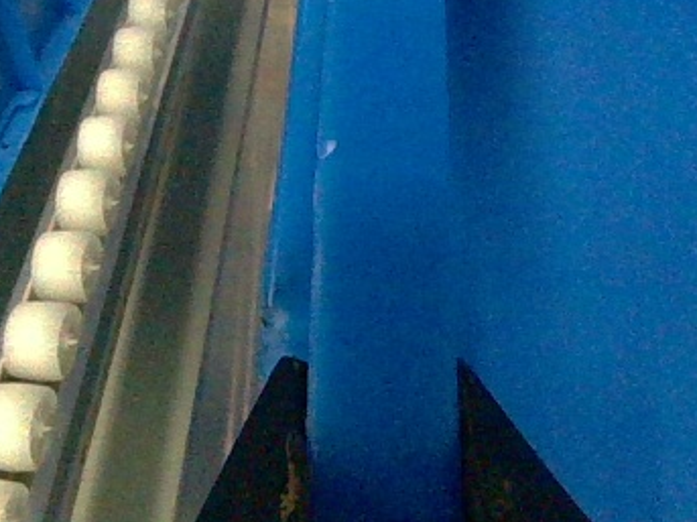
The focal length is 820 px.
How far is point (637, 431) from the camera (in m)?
0.24
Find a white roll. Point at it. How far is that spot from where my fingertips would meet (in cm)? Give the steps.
Where the fingertips would meet: at (365, 384), depth ≈ 10.0 cm
White roll: at (15, 415), depth ≈ 29.3 cm
Ahead = object depth − fingertip depth = 29.3 − 10.0 = 19.3 cm
Right of the fingertips ≈ -10.8 cm
Down from the fingertips ≈ 5.5 cm
Straight-line distance = √(ahead² + right² + down²) = √(19.3² + (-10.8)² + 5.5²) = 22.8 cm
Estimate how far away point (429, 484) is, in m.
0.08
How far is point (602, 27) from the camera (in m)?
0.30
